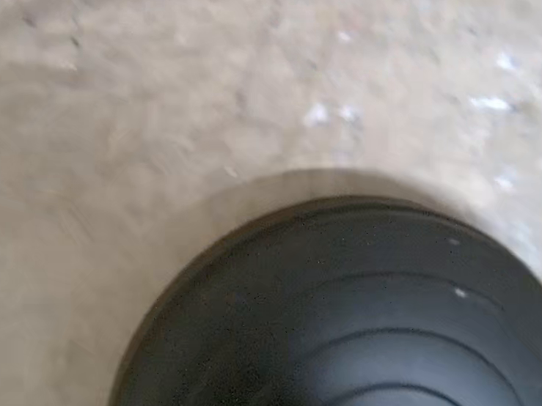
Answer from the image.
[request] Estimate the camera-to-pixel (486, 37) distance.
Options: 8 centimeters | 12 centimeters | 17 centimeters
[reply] 12 centimeters
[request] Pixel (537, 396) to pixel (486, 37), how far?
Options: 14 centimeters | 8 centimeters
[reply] 8 centimeters
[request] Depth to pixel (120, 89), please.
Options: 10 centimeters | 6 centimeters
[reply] 10 centimeters
